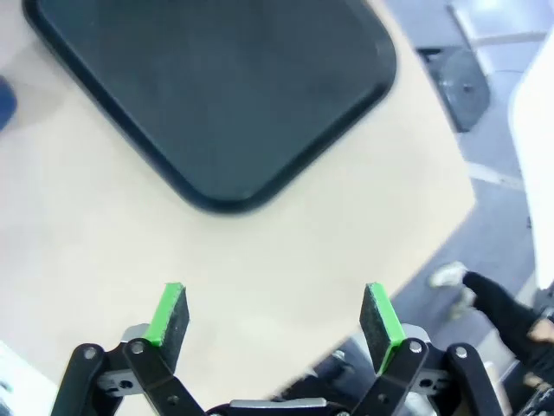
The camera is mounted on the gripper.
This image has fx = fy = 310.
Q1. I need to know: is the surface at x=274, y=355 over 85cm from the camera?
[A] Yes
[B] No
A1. B

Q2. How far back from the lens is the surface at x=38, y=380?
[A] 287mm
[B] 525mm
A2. A

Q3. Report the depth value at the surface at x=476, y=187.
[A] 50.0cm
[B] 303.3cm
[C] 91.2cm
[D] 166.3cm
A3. D

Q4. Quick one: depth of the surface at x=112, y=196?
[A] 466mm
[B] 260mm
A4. B

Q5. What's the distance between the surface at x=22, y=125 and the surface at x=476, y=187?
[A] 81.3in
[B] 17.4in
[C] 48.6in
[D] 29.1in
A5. A

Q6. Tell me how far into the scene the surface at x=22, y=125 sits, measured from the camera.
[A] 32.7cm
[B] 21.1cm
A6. B

